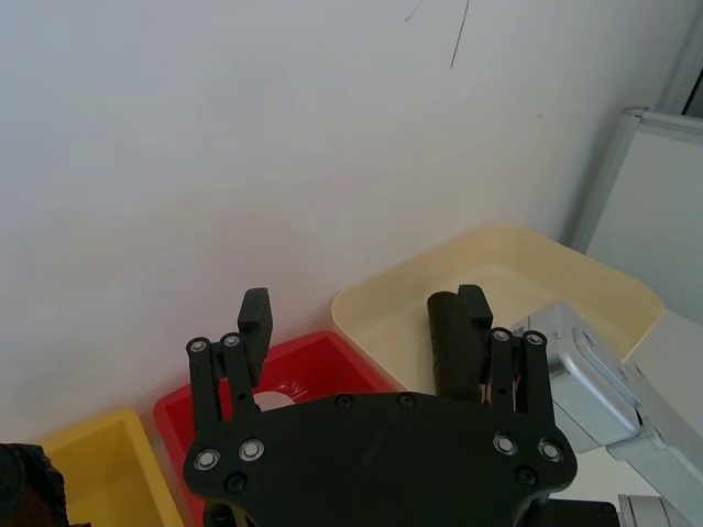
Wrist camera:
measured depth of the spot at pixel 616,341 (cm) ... 53.5
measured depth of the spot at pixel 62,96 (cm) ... 24.5
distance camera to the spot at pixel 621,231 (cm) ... 76.4
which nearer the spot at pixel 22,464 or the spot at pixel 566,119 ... spot at pixel 22,464
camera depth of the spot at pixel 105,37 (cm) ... 24.6
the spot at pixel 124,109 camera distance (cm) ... 27.0
